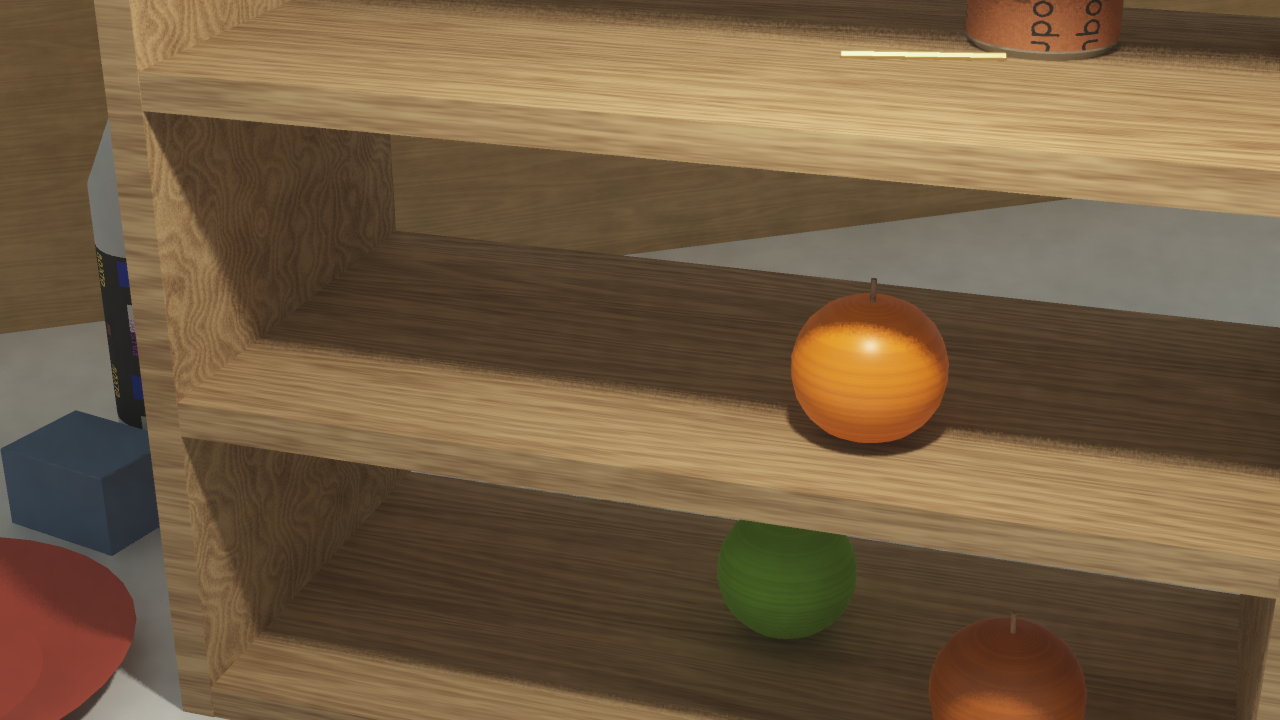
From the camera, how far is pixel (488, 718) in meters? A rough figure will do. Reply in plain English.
Looks like 0.87 meters.

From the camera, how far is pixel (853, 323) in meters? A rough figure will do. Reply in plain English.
Looks like 0.76 meters.

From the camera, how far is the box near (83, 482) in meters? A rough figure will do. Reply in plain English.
Looks like 1.03 meters.

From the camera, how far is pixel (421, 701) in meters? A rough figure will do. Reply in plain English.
Looks like 0.88 meters.

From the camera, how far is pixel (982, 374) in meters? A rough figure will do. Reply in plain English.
Looks like 0.85 meters.

